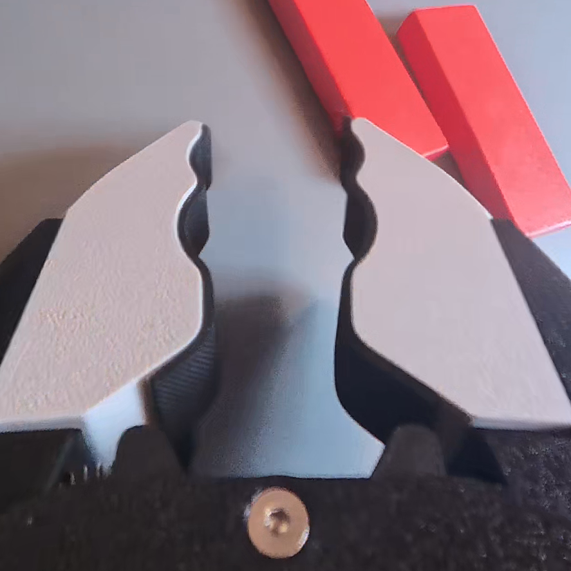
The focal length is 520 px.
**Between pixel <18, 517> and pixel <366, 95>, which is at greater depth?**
Of pixel <18, 517> and pixel <366, 95>, the one with the larger depth is pixel <366, 95>.

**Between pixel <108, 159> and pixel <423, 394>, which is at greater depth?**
Of pixel <108, 159> and pixel <423, 394>, the one with the larger depth is pixel <108, 159>.

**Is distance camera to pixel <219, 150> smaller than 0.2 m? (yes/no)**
yes

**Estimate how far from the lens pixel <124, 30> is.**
Pixel <124, 30> appears at a camera distance of 0.156 m.

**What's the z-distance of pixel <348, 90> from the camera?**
Pixel <348, 90> appears at a camera distance of 0.157 m.

